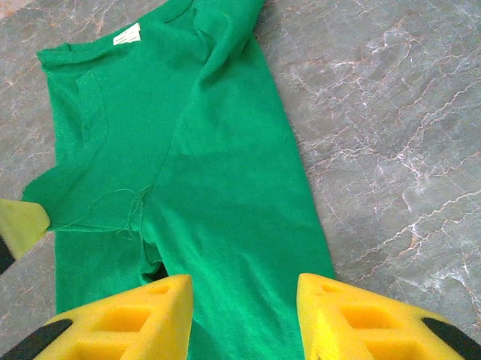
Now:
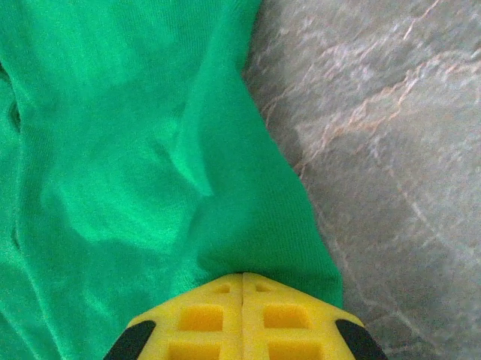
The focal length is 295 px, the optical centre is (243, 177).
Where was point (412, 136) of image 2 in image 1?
[332, 180]
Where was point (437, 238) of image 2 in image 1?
[339, 222]
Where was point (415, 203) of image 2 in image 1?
[331, 207]
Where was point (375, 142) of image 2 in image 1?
[317, 181]
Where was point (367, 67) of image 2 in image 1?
[316, 151]
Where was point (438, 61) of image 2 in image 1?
[342, 152]
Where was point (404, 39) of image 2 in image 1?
[331, 142]
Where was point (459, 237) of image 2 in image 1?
[347, 221]
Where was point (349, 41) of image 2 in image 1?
[310, 140]
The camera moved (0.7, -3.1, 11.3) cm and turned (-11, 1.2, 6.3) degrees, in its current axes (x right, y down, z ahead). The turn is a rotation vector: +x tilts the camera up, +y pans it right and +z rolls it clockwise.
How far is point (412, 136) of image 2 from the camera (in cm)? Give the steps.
In image 1: (332, 180)
Lens distortion: small
Without the rotation = (332, 180) rotated by (11, -1.2, -6.3) degrees = (324, 113)
Disparity in x = 324 - 412 = -88 px
Pixels from centre = 324 - 243 = 81 px
Depth = (focal length × move right - pixels from centre × move ahead) / disparity = (295 × 0.7 - 81 × 11.3) / (-88) = (206.5 - 915.3) / (-88) = -708.8 / (-88) = 8.1 cm
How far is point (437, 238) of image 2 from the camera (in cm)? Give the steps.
In image 1: (339, 222)
Lens distortion: small
Without the rotation = (339, 222) rotated by (11, -1.2, -6.3) degrees = (333, 155)
Disparity in x = 333 - 437 = -104 px
Pixels from centre = 333 - 243 = 90 px
Depth = (focal length × move right - pixels from centre × move ahead) / disparity = (295 × 0.7 - 90 × 11.3) / (-104) = (206.5 - 1017) / (-104) = -810.5 / (-104) = 7.8 cm
